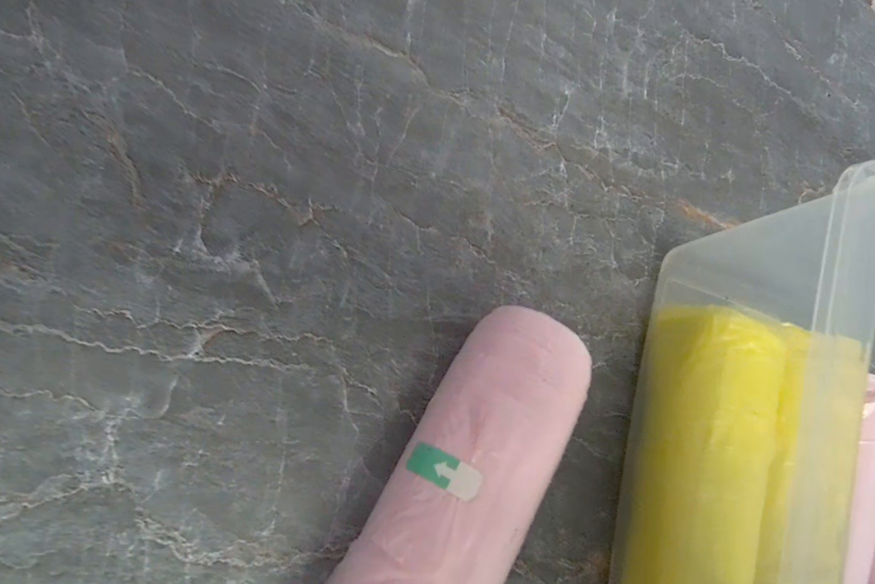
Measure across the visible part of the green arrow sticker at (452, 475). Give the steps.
True size ≈ 2.6 cm
Edges: (412, 452), (478, 490)
Size in the image = √((478 - 412)² + (490 - 452)²) = 76 px
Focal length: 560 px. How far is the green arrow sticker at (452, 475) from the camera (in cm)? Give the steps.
Depth = focal length · true size / size in the image = 560 · 2.6 / 76 = 19.2 cm
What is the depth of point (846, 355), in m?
0.18
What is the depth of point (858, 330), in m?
0.18
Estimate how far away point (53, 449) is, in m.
0.17
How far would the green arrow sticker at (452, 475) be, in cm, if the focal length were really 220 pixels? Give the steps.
Depth = focal length · true size / size in the image = 220 · 2.6 / 76 = 7.5 cm
